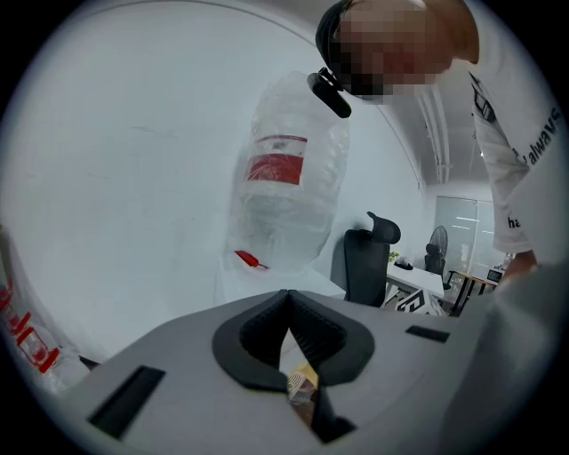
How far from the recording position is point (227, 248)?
0.40 metres

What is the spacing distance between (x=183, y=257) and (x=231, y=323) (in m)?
0.39

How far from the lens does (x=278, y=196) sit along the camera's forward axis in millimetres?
233

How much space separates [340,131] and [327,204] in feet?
0.53

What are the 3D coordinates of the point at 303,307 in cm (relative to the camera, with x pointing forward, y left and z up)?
(8.5, -1.3, -5.8)

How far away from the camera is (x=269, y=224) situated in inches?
9.41

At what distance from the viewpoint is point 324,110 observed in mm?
223

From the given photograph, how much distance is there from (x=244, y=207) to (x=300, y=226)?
0.367 ft

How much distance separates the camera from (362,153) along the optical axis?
2.324 feet

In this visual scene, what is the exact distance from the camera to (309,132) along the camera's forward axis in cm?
22.4

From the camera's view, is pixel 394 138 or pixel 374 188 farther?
pixel 394 138

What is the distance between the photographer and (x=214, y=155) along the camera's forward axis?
34.4cm

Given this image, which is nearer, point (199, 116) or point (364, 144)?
point (199, 116)

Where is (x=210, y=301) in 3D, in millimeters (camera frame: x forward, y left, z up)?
(386, 256, -260)

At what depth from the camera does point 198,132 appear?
309 mm

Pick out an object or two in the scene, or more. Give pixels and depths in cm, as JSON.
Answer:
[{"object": "bottle", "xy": [284, 187], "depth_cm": 23.1}]

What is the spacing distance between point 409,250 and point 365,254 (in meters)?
1.92

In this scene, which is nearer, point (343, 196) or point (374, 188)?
point (343, 196)
